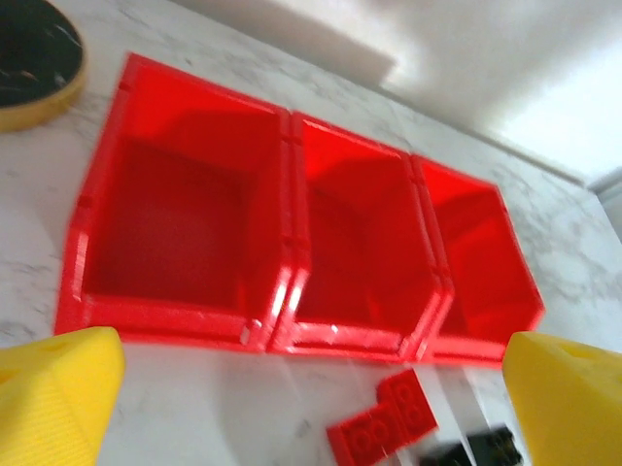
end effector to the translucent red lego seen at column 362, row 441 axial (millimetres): 85
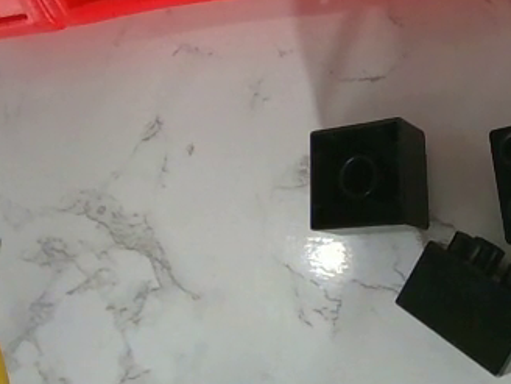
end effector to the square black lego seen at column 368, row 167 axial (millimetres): 95
